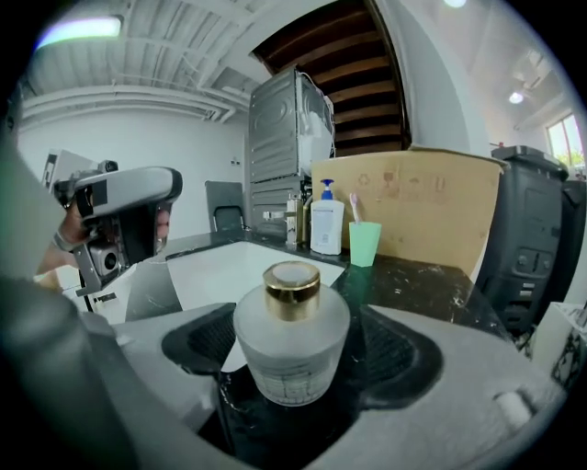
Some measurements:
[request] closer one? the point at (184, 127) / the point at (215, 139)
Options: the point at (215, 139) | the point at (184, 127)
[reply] the point at (184, 127)
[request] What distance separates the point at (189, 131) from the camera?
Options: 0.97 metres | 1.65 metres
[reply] 1.65 metres
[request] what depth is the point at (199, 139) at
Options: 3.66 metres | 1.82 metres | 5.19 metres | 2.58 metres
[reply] 1.82 metres
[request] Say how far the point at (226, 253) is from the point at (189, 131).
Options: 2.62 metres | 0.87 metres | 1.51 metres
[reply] 2.62 metres
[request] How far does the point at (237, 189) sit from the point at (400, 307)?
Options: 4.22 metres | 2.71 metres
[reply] 2.71 metres
